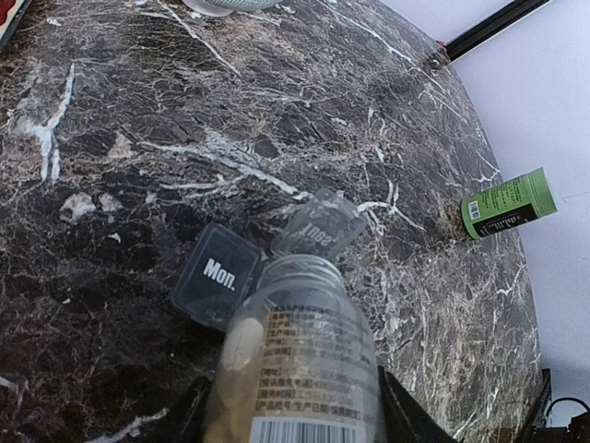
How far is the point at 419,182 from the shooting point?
0.281 meters

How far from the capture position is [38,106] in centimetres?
11.5

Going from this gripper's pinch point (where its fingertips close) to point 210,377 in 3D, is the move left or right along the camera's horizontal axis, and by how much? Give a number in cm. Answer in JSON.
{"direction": "left", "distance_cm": 3.7}

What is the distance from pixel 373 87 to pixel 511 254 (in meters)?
0.333

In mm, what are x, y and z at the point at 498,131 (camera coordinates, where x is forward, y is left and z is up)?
(531, -433, 188)

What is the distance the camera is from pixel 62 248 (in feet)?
0.359

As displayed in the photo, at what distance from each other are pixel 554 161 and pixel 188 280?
651 mm

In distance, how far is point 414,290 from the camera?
228mm

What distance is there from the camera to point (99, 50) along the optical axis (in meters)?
0.141

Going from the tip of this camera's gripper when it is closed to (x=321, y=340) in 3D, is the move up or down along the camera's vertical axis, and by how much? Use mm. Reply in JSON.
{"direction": "up", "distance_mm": 25}

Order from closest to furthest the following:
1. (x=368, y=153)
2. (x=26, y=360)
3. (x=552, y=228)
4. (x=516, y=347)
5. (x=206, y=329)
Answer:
(x=26, y=360)
(x=206, y=329)
(x=368, y=153)
(x=516, y=347)
(x=552, y=228)

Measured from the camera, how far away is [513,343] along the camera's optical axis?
0.332 meters

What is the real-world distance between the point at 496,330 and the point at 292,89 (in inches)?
13.44

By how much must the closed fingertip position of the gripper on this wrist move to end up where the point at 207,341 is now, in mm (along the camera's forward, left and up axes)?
(42, 38, 1)

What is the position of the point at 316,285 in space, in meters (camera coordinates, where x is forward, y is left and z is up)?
(0.096, -0.009, -0.019)

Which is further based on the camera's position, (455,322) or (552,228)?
(552,228)

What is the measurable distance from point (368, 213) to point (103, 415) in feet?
0.660

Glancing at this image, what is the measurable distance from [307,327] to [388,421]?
36 mm

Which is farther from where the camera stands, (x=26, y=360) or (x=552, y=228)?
(x=552, y=228)

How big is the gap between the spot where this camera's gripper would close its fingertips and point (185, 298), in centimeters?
5.4

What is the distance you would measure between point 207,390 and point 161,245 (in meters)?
0.073

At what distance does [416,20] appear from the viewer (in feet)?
1.671

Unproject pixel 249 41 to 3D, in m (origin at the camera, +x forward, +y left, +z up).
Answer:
(0.210, 0.028, 0.135)

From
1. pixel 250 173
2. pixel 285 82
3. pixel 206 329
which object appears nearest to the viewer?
pixel 206 329

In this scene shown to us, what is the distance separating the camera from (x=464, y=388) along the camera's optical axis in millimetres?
236

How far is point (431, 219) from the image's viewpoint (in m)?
0.274

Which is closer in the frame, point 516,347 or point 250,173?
point 250,173
